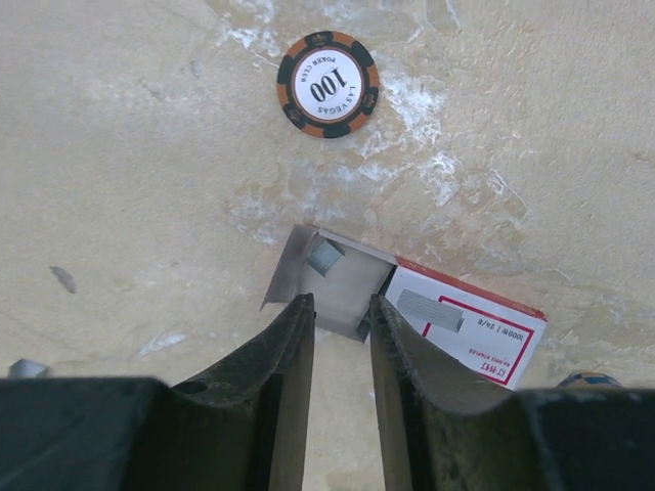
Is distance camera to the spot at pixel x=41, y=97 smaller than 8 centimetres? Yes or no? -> no
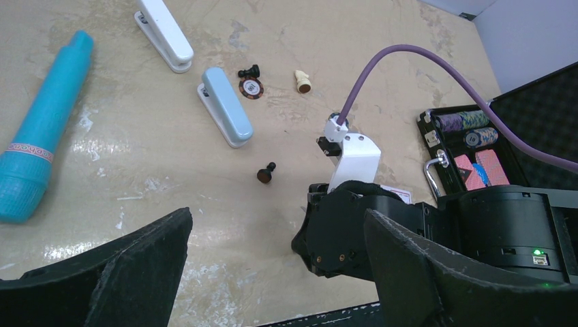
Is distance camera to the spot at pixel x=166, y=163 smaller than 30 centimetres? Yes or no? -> no
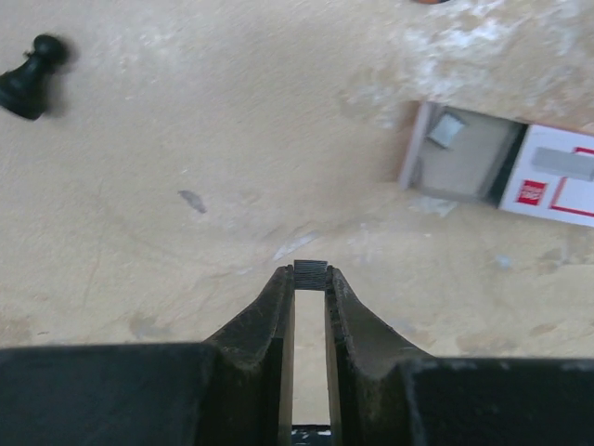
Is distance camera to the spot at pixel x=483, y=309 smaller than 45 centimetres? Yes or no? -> yes
